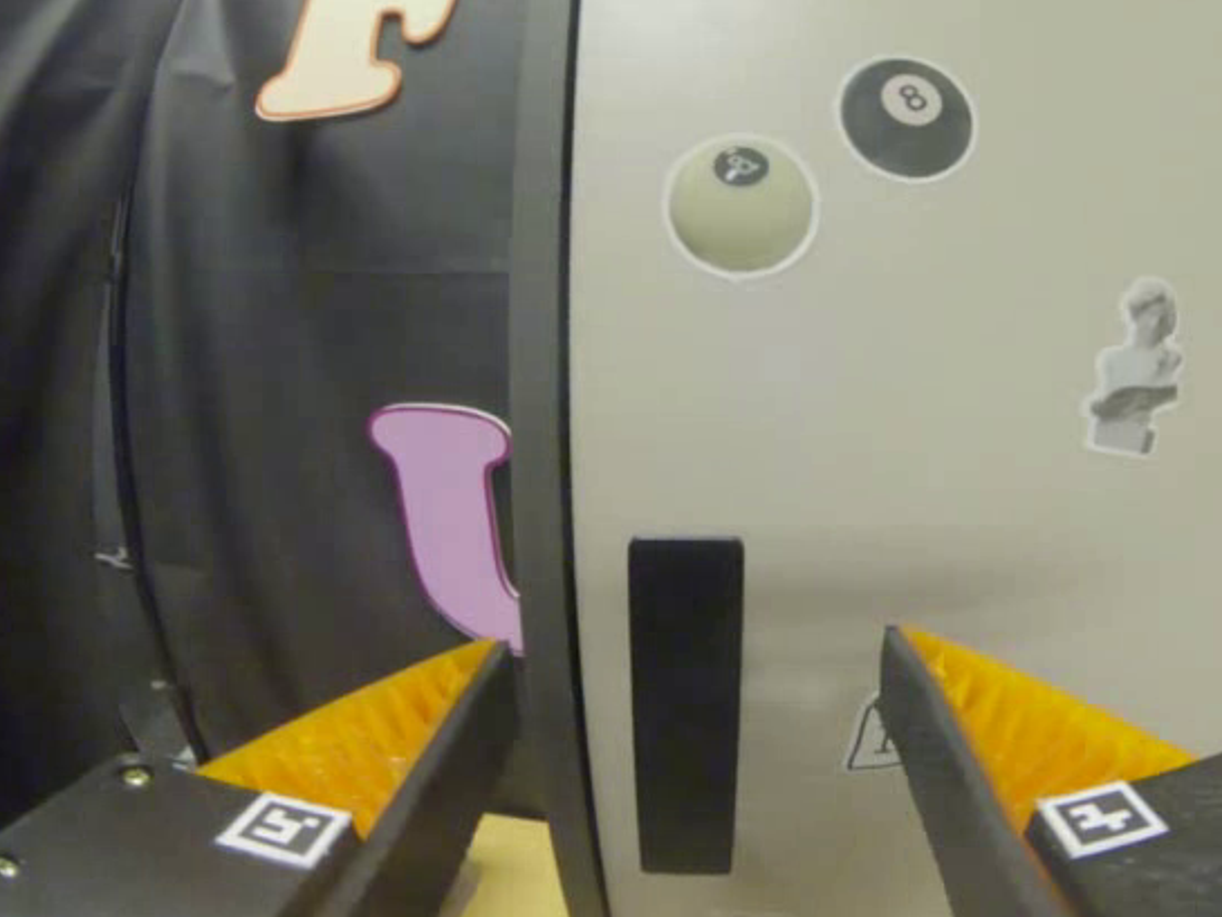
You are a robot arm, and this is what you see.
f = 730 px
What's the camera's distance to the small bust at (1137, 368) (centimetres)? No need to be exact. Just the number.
21

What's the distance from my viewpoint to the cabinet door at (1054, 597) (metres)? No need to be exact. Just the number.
0.20

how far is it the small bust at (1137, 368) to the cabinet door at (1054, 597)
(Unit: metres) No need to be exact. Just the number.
0.09

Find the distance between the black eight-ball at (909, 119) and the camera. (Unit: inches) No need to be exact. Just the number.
8

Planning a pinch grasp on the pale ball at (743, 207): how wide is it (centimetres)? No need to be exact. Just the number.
4

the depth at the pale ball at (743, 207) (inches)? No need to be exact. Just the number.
8

